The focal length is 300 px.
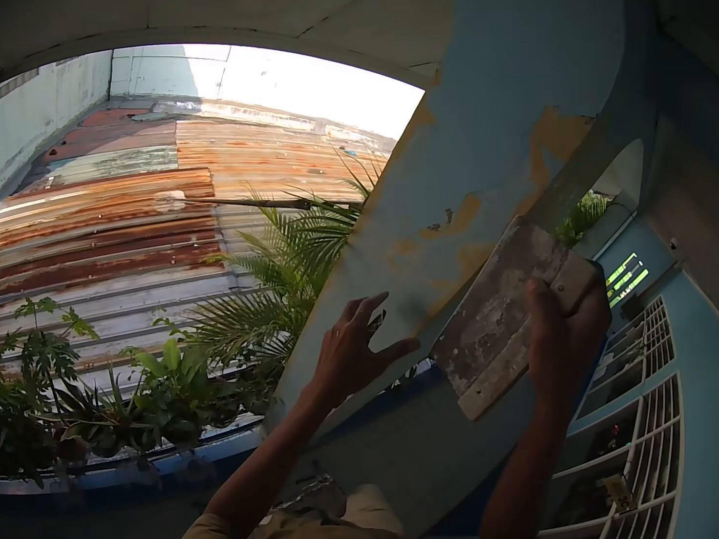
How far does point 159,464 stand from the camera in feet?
3.29

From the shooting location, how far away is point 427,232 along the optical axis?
1.312 ft

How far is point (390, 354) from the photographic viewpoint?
0.37 meters

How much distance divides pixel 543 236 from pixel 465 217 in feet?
0.39

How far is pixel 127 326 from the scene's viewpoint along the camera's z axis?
207.9 centimetres

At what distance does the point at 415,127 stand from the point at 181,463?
1.65 metres

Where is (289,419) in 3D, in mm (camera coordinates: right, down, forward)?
(-86, 182, 327)

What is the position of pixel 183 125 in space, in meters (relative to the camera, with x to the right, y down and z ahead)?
(-3.553, -2.977, 4.836)

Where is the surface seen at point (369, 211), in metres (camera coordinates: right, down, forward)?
(0.016, -0.096, 0.488)

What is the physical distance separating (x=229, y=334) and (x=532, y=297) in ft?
3.19

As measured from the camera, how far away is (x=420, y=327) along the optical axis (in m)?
0.44

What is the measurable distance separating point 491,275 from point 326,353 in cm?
22.3

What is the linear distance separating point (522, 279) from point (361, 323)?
20.2cm

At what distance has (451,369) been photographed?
0.32m

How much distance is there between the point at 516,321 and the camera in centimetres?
26.3

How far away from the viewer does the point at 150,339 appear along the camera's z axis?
2278 millimetres

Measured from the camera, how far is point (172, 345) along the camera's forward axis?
3.550 ft
